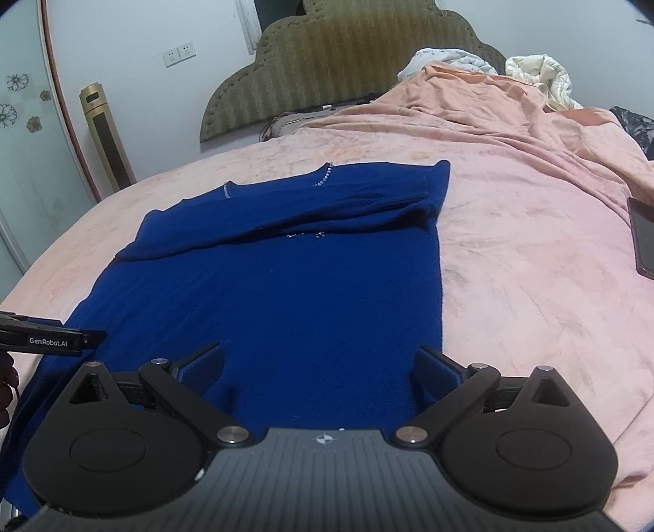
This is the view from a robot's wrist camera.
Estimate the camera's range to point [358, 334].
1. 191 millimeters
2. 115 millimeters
1. 191 millimeters
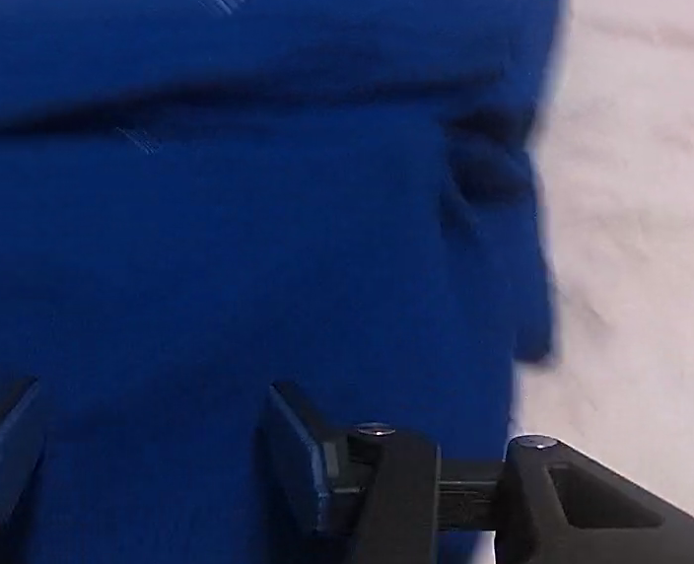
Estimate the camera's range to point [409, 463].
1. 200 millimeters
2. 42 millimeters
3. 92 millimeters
3. 92 millimeters
